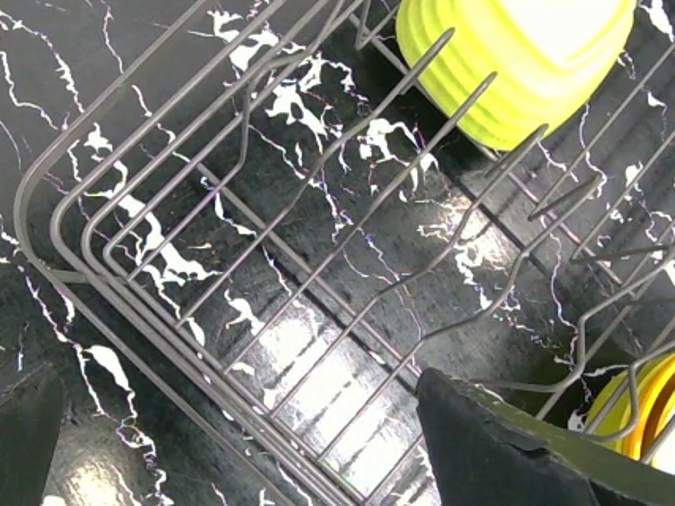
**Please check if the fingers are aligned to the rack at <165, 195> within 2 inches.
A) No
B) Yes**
A) No

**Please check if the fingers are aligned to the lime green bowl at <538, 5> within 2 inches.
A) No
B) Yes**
A) No

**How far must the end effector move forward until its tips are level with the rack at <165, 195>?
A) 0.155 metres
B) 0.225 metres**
A) 0.155 metres

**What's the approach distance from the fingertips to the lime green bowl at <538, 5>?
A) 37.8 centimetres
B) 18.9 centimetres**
B) 18.9 centimetres

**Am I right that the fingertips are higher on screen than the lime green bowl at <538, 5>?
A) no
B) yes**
A) no

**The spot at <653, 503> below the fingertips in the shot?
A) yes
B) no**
A) yes

